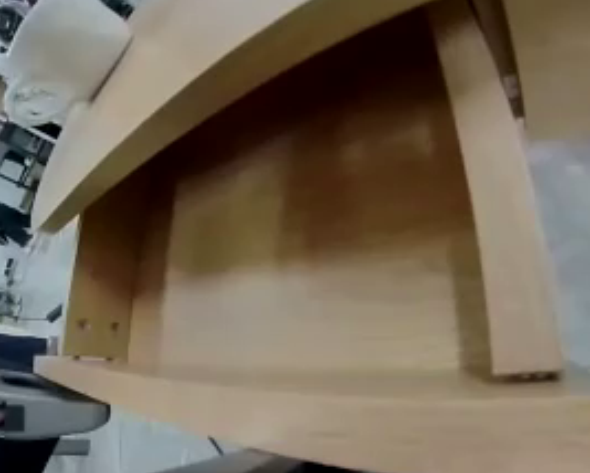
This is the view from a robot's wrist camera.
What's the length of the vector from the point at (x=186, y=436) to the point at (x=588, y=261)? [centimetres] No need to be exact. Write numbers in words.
ninety-two centimetres
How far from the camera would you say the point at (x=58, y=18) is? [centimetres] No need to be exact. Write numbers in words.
twenty-two centimetres
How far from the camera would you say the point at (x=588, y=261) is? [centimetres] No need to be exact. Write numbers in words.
thirty-seven centimetres
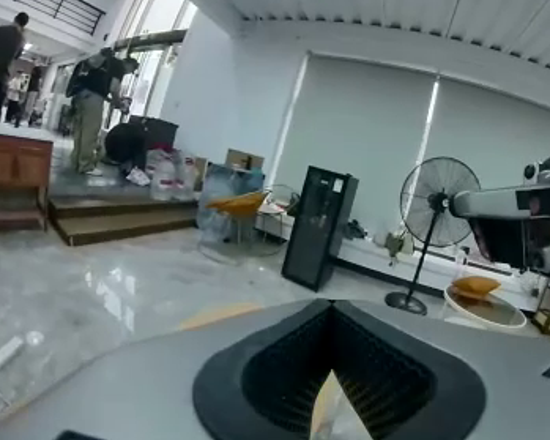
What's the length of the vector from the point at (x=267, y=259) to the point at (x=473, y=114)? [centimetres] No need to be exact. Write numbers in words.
two hundred ninety-six centimetres
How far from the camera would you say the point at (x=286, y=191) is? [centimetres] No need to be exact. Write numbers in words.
three hundred twenty centimetres
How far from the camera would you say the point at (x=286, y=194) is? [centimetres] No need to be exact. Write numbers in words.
three hundred twenty centimetres
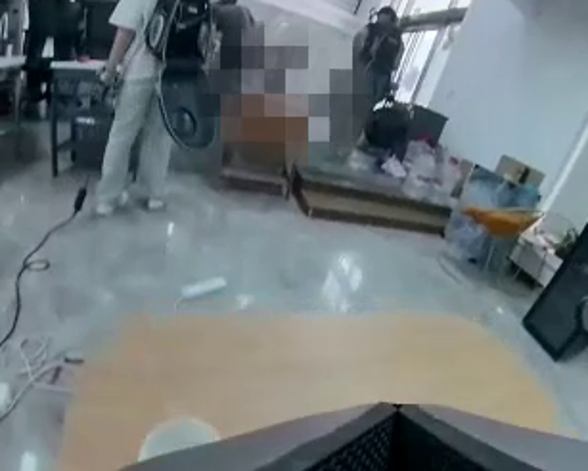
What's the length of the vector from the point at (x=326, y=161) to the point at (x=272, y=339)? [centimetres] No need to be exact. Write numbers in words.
two hundred seventy-six centimetres
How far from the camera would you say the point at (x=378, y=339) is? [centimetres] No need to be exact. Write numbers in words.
sixty-five centimetres
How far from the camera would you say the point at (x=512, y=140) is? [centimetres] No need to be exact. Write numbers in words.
two hundred forty-nine centimetres
